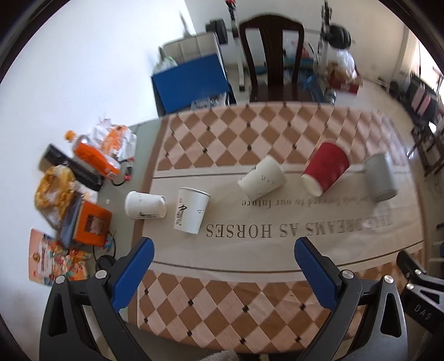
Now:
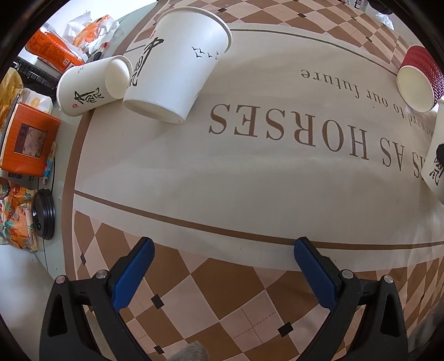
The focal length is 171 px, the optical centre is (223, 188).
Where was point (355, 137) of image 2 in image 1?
[264, 229]
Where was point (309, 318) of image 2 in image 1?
[254, 303]
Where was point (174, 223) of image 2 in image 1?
[197, 269]
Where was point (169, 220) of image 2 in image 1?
[195, 268]
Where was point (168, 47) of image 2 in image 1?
[189, 211]
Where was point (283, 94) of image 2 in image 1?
[233, 217]
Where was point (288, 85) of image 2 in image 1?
[235, 212]
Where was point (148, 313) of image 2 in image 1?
[185, 310]
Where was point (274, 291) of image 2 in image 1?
[236, 290]
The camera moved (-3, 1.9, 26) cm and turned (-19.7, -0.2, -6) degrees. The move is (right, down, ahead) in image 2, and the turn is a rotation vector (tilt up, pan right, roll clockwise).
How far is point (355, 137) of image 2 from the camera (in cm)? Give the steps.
In image 1: (264, 229)
Lens distortion: too large to triangulate
Depth ≈ 11.4 cm
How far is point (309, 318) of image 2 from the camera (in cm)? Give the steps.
In image 1: (254, 303)
Lens distortion: too large to triangulate
Depth ≈ 10.6 cm
